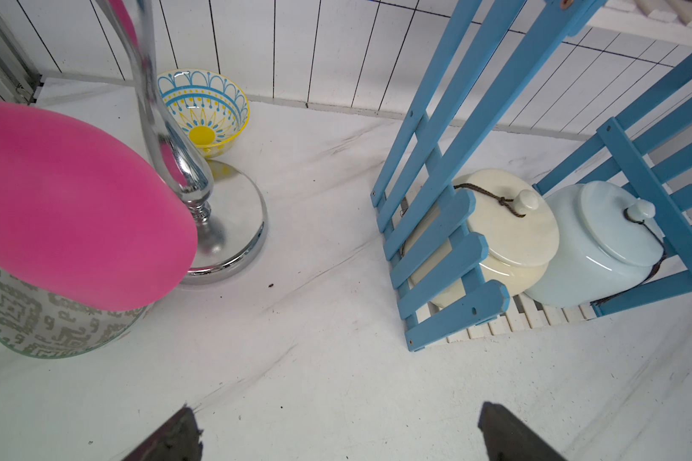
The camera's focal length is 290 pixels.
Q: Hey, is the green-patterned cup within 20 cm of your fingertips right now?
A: No.
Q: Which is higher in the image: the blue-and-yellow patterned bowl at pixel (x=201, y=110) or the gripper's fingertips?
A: The blue-and-yellow patterned bowl at pixel (x=201, y=110).
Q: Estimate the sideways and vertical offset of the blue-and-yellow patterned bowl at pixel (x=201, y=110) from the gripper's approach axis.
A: 17.5 cm left; 7.9 cm up.
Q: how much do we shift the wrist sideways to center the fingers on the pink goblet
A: 11.3 cm left.
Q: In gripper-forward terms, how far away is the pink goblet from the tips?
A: Approx. 4.7 cm.
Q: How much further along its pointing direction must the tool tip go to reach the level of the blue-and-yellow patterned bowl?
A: Approx. 35.6 cm.
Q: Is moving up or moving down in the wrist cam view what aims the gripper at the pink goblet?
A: Up.
